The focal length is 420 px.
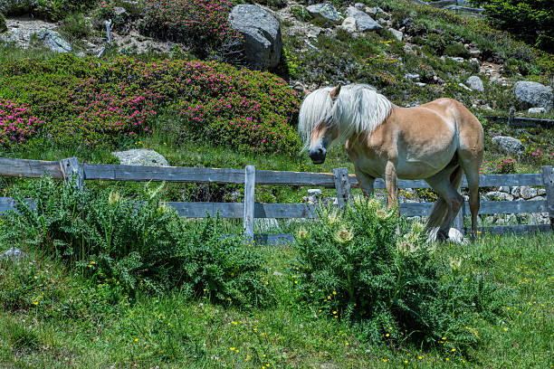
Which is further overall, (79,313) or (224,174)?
(224,174)

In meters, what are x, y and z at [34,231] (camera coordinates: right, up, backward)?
(-2.06, -0.40, -3.59)

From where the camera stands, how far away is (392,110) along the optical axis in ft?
18.2

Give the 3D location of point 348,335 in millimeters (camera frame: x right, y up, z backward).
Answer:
(572, -1220, -3395)

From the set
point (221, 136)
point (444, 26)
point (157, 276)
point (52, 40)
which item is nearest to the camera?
point (157, 276)

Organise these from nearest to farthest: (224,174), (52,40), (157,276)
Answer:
(157,276) → (224,174) → (52,40)

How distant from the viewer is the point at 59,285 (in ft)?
10.9

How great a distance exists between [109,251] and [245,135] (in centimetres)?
719

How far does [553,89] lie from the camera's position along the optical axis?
20797mm

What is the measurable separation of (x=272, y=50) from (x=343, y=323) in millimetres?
14096

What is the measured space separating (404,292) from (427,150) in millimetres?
2850

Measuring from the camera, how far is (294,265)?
163 inches

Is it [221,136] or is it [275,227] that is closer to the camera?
[275,227]

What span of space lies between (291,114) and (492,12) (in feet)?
75.4

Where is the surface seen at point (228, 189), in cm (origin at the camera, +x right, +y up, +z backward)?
(-109, -11, -948)

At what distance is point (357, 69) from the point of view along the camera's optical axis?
1759cm

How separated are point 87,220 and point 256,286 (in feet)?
5.22

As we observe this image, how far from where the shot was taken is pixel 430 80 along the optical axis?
18.9 meters

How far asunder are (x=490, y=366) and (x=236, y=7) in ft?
53.3

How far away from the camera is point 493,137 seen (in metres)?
15.6

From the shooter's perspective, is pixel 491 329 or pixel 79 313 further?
pixel 491 329

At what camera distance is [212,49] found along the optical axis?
15391 millimetres

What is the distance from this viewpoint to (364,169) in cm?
560
